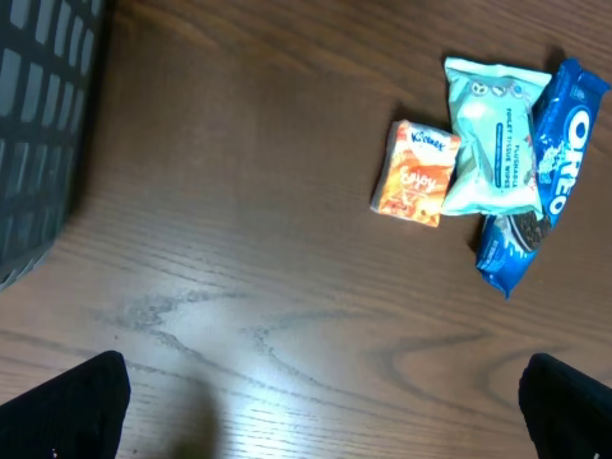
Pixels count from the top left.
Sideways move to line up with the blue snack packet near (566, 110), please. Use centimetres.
Taken left-right from the claw, the blue snack packet near (566, 110) is located 19.3 cm right.

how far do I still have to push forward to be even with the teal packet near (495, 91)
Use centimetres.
The approach depth from the fingertips to the teal packet near (495, 91) is about 25.4 cm.

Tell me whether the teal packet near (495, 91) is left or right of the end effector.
With the gripper as reference, the teal packet near (495, 91) sits to the right.

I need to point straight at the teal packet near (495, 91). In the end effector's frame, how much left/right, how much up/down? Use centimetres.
The sideways and vertical offset from the gripper's axis to the teal packet near (495, 91) is 13.0 cm right and 3.0 cm up.

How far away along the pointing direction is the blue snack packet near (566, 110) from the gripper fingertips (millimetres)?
Counting only the direction the gripper points, the blue snack packet near (566, 110) is ahead of the jaw tips by 263 mm.

